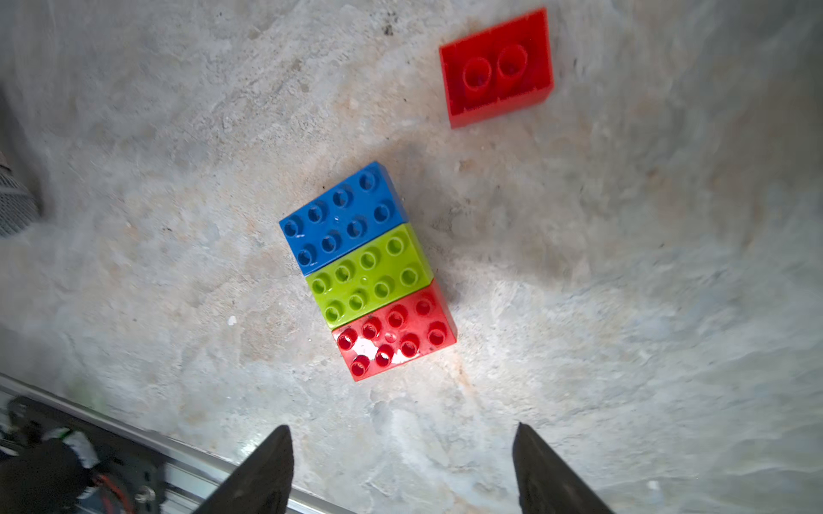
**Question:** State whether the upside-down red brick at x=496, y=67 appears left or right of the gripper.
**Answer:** right

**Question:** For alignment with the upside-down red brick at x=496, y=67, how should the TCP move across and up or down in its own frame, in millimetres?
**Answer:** right: 46 millimetres; up: 108 millimetres

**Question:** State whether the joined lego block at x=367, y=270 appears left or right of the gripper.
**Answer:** left

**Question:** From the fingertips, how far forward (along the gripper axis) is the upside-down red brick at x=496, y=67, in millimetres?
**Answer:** 106 millimetres

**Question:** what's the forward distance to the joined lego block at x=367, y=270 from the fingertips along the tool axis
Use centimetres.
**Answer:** 7.6 centimetres

